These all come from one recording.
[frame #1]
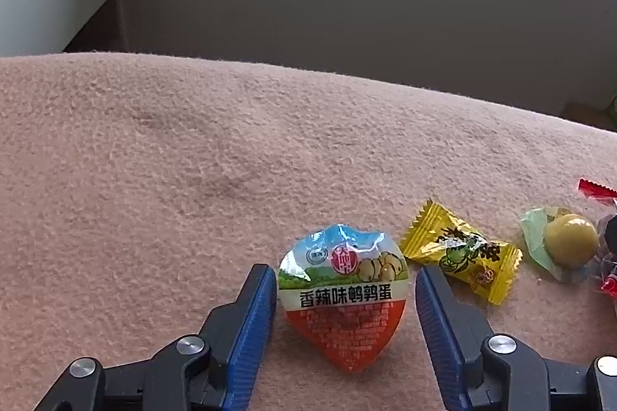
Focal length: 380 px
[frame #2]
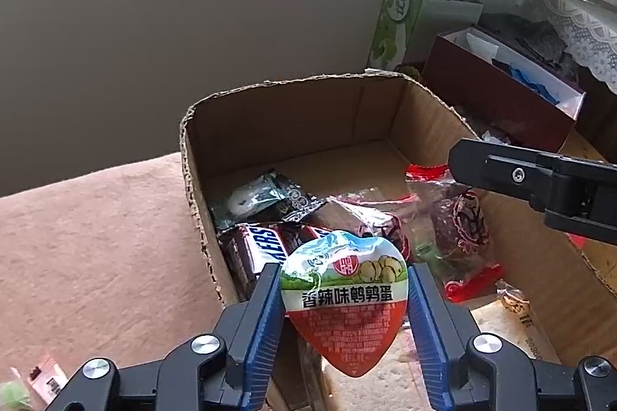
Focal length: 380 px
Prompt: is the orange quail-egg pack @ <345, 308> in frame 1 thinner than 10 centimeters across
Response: Yes.

